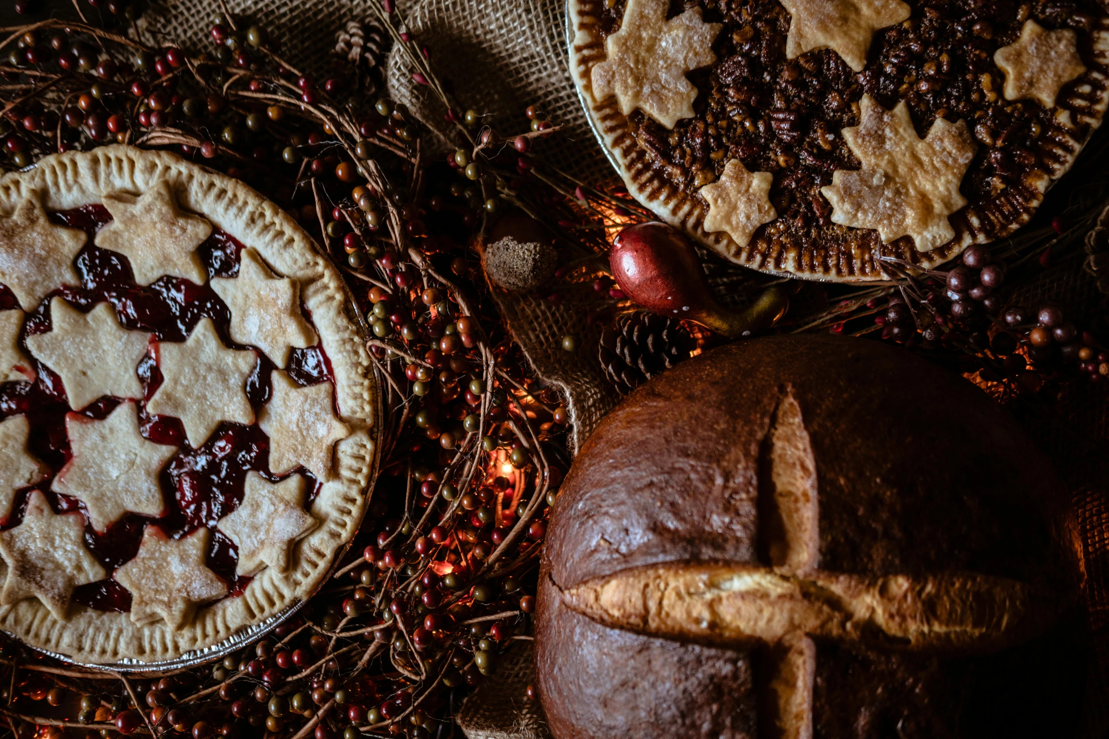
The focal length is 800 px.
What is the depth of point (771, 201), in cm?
37.5
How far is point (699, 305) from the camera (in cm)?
37.6
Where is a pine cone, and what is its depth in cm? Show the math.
Position in the image: (642, 348)
Opposite edges: (601, 366), (685, 330)
Size in pixels = sqrt((685 - 601)**2 + (366 - 330)**2) = 91 px
True size ~ 4.5 cm
Distance from the camera = focal length * true size / size in pixels = 800 * 4.5 / 91 = 39.6 cm
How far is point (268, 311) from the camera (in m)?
0.394
